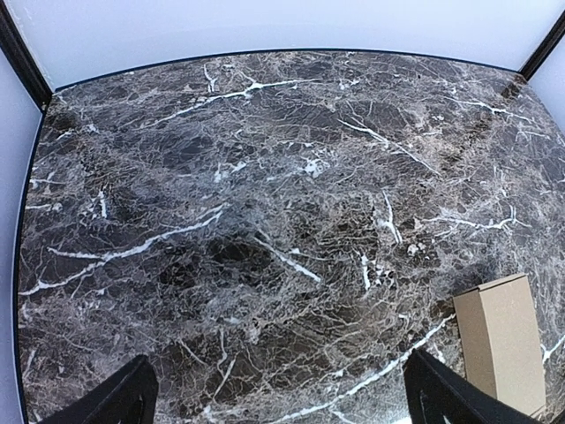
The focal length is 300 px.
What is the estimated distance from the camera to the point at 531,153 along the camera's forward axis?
44.6 centimetres

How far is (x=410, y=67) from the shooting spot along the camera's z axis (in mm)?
496

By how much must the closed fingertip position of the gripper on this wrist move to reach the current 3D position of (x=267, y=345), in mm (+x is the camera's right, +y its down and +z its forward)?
(-10, 78, 191)

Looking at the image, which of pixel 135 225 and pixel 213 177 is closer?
pixel 135 225

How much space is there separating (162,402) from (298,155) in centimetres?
32.7

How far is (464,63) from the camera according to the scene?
544 millimetres

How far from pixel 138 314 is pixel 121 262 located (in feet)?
0.200

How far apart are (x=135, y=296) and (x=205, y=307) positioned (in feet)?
0.255

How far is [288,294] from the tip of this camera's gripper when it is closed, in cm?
21.7

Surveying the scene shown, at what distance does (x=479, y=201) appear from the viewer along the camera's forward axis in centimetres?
38.0

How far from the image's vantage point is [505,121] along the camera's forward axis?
473mm

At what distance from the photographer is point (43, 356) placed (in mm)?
247

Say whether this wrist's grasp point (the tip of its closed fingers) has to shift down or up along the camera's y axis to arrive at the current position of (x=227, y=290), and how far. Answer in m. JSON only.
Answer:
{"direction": "down", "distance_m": 0.025}

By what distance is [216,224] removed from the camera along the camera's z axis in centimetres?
33.3

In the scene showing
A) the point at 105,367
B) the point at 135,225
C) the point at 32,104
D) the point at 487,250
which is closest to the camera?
the point at 105,367

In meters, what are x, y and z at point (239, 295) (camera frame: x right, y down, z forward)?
(-0.037, 0.085, 0.303)

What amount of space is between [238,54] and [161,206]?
0.307 meters

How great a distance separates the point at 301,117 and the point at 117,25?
33.5cm

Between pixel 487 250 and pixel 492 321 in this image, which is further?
pixel 487 250

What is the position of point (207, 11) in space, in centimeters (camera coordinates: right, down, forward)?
(-10.8, -32.1, 40.1)

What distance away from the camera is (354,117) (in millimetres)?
420

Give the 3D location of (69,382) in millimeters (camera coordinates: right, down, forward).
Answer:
(-224, 183, 240)

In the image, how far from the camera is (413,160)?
15.64 inches

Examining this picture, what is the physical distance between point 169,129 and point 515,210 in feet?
1.771

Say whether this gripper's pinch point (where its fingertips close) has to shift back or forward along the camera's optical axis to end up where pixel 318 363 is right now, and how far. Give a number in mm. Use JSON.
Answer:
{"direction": "forward", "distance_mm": 187}

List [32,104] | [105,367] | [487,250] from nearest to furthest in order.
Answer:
[105,367]
[487,250]
[32,104]

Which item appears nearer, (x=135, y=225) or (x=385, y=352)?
(x=385, y=352)
